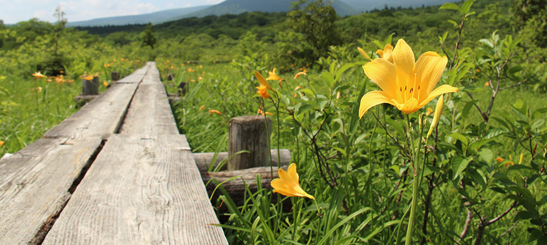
Tell me how far into the scene the unopened flower bud at (436, 114) sits, measured from the camera. No need to be exact. 35 cm
What's the distance to the yellow lily petal at (403, 63) from the camera position? No need to be exact. 36 cm
what depth is the yellow daylily flower at (405, 80) at
No need to be exact. 37 cm
How far does the spot at pixel (405, 80) lie from the point of view of this shot? No need to be exact. 37 cm
the depth at the spot at pixel (399, 72)? No need to be exact. 36 cm
Estimate depth: the spot at pixel (414, 82). No need to be exact. 36 cm
From the camera, how far is the spot at pixel (394, 66)? No need to be exact. 36 cm
